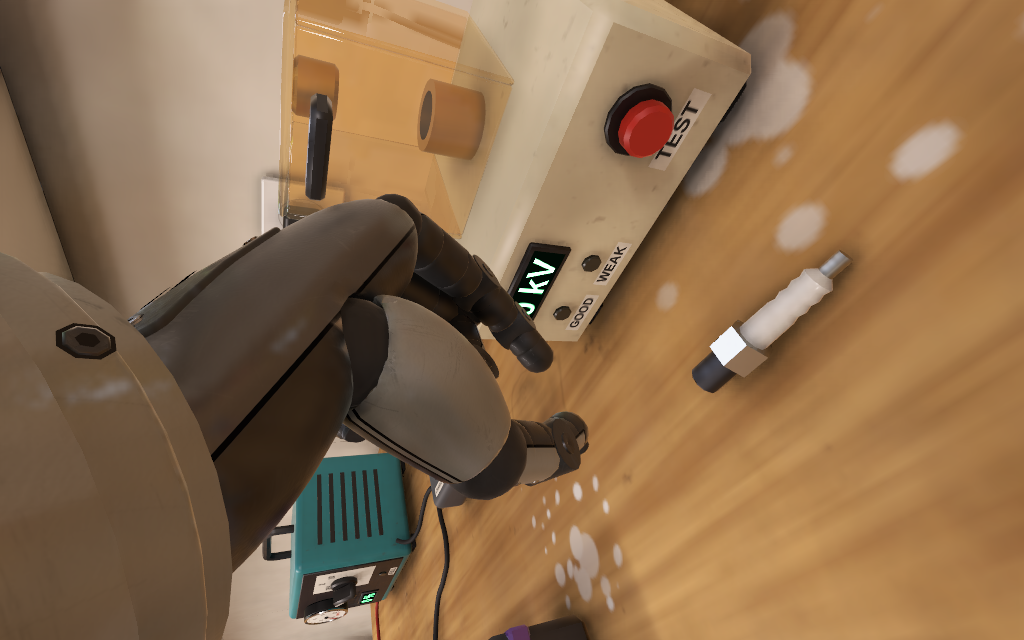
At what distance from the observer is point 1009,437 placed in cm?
13.2

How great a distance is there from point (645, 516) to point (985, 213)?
197mm

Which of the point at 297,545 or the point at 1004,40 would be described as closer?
the point at 1004,40

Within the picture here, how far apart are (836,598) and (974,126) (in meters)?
0.163

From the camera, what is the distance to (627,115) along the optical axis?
0.611 ft

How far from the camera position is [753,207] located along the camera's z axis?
0.208 m

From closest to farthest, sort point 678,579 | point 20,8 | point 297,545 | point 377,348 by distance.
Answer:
point 377,348, point 678,579, point 20,8, point 297,545

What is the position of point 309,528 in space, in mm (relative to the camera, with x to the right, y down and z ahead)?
(-274, 282, 639)

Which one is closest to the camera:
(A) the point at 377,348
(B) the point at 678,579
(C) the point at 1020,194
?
(A) the point at 377,348

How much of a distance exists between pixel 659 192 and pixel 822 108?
0.231 feet

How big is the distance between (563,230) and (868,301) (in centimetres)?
12.5

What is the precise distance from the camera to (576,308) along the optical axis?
27.9cm

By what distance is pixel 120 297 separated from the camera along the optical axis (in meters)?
0.561

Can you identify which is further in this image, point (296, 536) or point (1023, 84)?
point (296, 536)

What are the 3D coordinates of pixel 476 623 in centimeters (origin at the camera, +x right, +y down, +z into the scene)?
(-3.5, 30.2, 47.0)

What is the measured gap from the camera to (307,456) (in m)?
0.062

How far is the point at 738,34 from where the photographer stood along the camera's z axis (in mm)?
219

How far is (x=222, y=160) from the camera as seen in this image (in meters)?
0.480

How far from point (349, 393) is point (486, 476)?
3.6 cm

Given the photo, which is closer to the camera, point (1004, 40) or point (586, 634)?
point (1004, 40)

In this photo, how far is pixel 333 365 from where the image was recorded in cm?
6.8

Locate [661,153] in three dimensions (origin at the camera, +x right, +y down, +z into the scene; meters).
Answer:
(0.067, -0.075, 0.213)

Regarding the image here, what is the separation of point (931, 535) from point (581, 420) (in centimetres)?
11.6
